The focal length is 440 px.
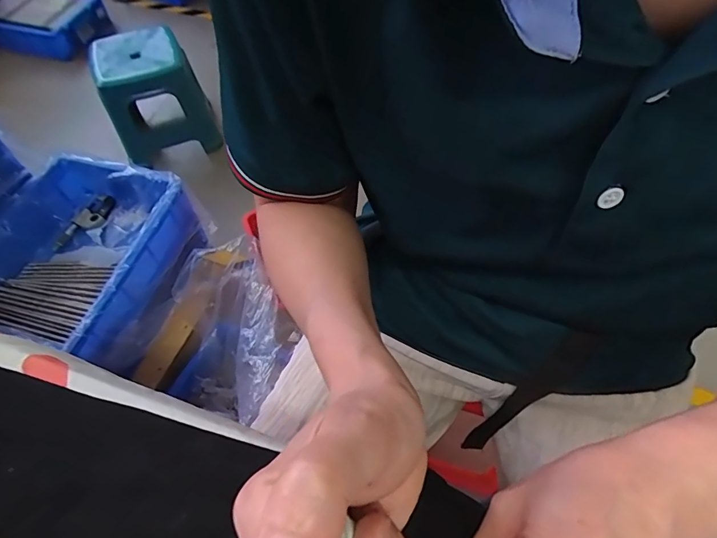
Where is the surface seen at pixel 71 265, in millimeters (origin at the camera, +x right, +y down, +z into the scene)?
(-586, -6, 891)

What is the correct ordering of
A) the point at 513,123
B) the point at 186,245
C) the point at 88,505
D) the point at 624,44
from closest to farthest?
the point at 624,44 < the point at 513,123 < the point at 88,505 < the point at 186,245

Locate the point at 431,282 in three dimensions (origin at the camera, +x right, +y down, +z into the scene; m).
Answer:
(0.057, 0.010, 0.339)

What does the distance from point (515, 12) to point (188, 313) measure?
93.6 cm

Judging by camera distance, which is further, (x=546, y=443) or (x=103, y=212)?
(x=103, y=212)

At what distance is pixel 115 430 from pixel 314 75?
205 mm

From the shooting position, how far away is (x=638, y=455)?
16.5 centimetres

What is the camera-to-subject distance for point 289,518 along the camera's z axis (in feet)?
0.35

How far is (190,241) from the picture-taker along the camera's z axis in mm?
960

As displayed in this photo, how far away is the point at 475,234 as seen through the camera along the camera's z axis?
0.822 ft

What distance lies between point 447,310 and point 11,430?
283 millimetres

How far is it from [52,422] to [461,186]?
24.2 cm

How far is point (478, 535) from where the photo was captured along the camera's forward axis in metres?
0.18

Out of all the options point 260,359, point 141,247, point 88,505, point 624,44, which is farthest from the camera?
point 141,247

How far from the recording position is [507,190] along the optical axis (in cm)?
20.8

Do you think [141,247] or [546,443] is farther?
[141,247]

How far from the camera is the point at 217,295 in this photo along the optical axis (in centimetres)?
85.9

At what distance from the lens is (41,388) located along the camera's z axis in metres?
0.24

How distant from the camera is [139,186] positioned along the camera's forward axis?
0.91 meters

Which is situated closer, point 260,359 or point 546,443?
point 546,443

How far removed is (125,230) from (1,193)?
23.2 centimetres

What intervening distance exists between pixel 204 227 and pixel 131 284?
9.52 inches

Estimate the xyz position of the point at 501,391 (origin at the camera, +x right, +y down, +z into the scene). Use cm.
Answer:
(13.1, 11.2, 40.1)
